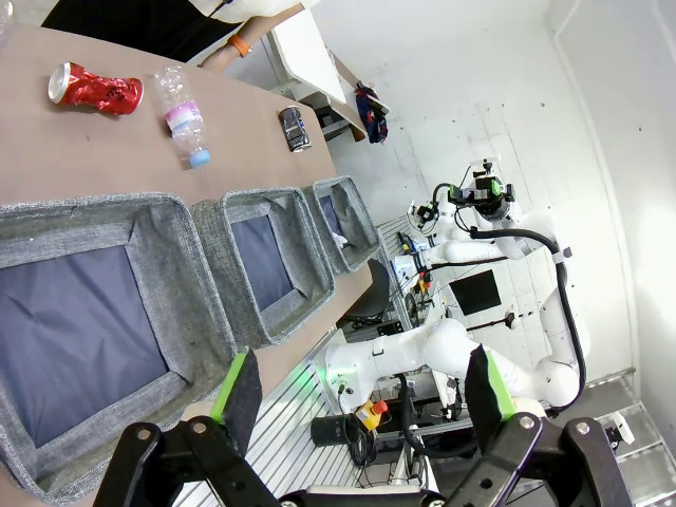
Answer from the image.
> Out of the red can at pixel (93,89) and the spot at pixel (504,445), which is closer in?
spot at pixel (504,445)
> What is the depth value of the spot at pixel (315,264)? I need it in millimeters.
751
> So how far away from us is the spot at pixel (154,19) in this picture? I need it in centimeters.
57.7
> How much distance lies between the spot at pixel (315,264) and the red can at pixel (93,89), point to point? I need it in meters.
0.510
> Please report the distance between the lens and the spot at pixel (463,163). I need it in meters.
3.559
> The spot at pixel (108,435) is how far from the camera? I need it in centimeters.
30.3
